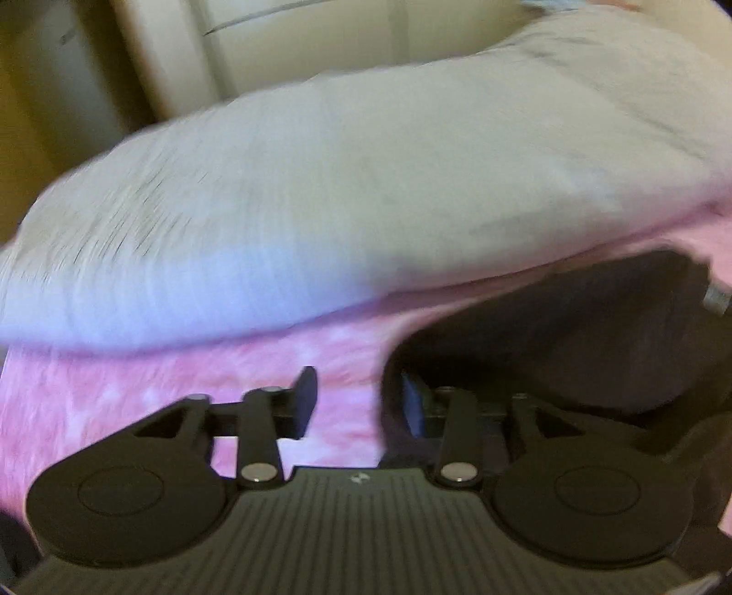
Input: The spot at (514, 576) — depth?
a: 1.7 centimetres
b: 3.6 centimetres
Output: b
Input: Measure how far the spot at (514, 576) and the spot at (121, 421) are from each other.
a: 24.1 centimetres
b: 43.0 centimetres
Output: b
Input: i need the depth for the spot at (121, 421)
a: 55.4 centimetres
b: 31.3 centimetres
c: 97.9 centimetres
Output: b
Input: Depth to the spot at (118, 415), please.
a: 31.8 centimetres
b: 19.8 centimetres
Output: a
